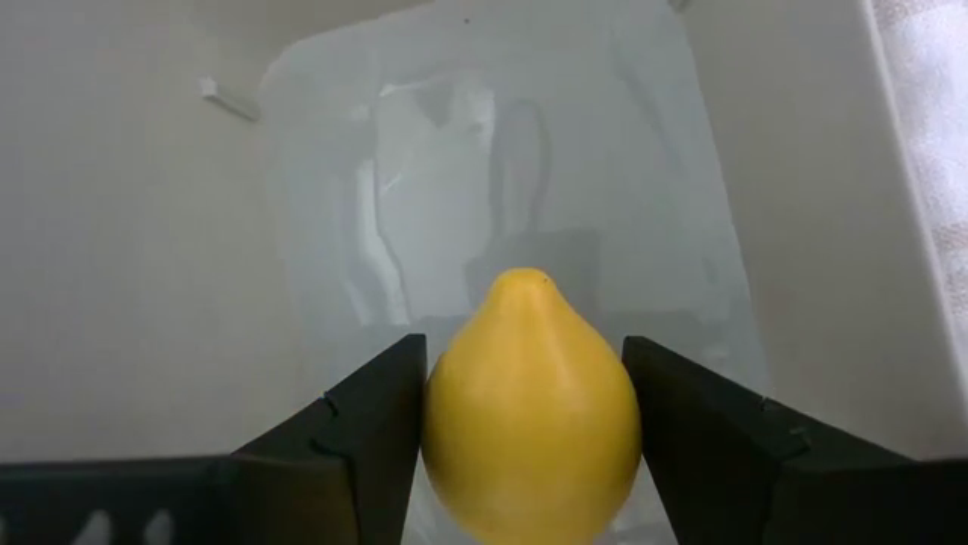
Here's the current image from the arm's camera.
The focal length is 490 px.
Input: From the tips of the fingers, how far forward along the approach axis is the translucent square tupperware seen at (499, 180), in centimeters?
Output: The translucent square tupperware seen at (499, 180): 2.3 centimeters.
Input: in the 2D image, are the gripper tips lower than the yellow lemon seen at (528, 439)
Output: No.
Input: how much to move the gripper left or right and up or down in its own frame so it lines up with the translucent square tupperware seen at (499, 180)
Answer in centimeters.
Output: Move the gripper 0.7 centimeters left and 3.7 centimeters up.
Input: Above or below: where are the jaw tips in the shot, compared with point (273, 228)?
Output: The jaw tips appear below point (273, 228) in the shot.
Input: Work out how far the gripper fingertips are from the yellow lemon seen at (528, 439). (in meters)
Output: Something like 0.032 meters.
